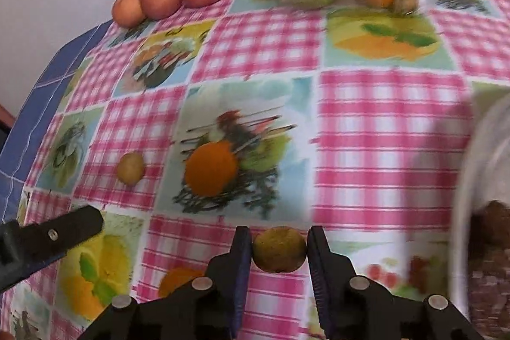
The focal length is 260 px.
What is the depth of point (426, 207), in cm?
14.4
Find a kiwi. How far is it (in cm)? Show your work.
Pixel: (278, 249)
Edges: (279, 226), (279, 273)
Apparent size = 273 - 226 = 47 px
True size ~ 2.2 cm
Distance = focal length * true size / apparent size = 260 * 2.2 / 47 = 12.2 cm
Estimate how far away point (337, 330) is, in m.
0.064
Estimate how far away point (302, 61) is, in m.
0.211
